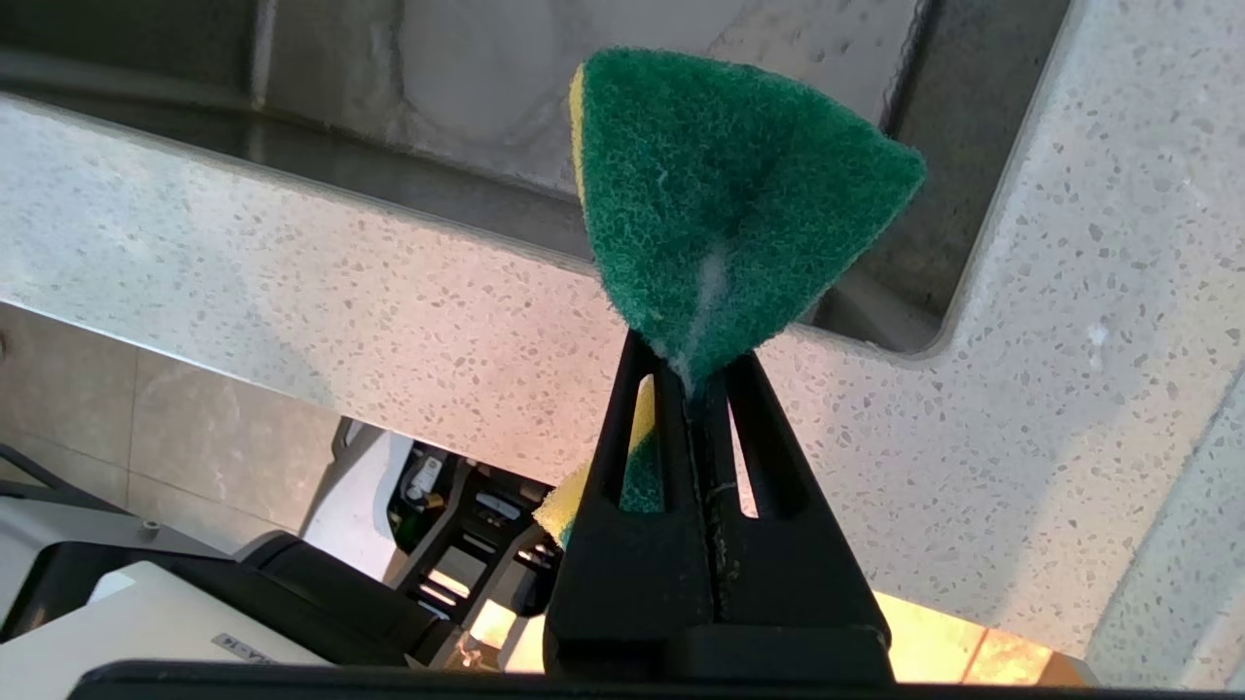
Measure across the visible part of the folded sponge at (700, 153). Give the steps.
Real span ≈ 5.1 cm
Endpoints: (611, 48), (821, 296)
Apparent span = √((821 − 611)² + (296 − 48)²) = 325 px
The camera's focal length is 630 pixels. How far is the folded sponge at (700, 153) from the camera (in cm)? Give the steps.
Distance = focal length × real span / apparent span = 630 × 5.1 / 325 = 9.9 cm
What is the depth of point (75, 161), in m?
0.297
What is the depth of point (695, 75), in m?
0.095
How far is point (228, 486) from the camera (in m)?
1.415
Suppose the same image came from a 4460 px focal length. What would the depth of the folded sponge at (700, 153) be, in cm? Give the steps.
Distance = focal length × real span / apparent span = 4460 × 5.1 / 325 = 70.0 cm
